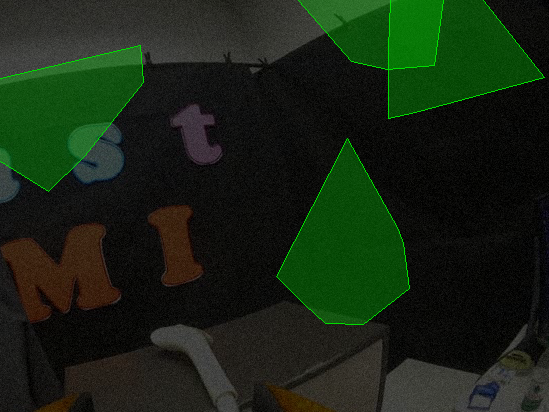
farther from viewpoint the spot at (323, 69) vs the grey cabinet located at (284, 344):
spot at (323, 69)
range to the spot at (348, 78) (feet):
4.0
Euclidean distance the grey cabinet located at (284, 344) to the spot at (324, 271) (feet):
3.1
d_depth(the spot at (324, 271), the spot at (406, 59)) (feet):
1.5
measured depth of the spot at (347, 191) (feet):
4.4
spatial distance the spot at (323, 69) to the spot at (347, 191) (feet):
1.9
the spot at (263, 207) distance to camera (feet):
4.9
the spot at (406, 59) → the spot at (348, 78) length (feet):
0.9
